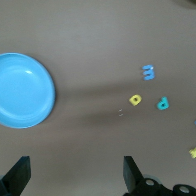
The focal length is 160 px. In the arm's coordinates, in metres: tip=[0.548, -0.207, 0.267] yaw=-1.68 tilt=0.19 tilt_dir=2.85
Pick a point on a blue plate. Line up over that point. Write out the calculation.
Blue plate: pixel (16, 90)
Where the gripper would land: (86, 95)
Offset right in the picture ≈ -0.189 m
Offset up in the picture ≈ 0.018 m
Picture right, in the arm's axes = (cos(yaw), sin(yaw)) = (cos(-1.68), sin(-1.68)) = (-0.109, -0.994)
Picture up, in the arm's axes = (-sin(yaw), cos(yaw)) = (0.994, -0.109)
Move = offset right × picture right + offset up × picture up = -0.189 × (-0.109, -0.994) + 0.018 × (0.994, -0.109) = (0.038, 0.186) m
Goal = tip + move = (0.548, -0.207) + (0.038, 0.186) = (0.586, -0.021) m
Length of the move = √(0.038² + 0.186²) = 0.190 m
Lined up to begin with (within 0.02 m)? 0.190 ≥ 0.02, so no
